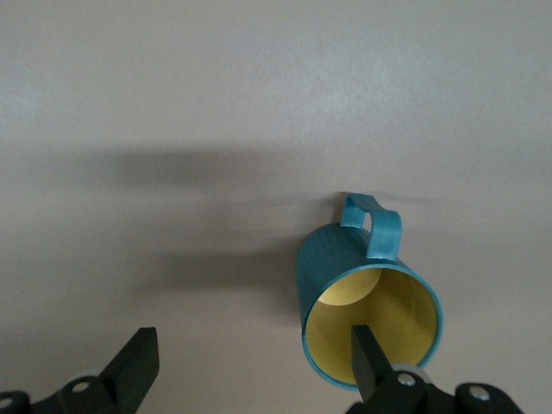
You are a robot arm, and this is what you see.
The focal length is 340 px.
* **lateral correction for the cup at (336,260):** right
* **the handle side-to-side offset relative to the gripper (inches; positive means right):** 3
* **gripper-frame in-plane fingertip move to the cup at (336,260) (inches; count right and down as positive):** 2, -1
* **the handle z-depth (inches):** 7
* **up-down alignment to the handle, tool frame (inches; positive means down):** -2
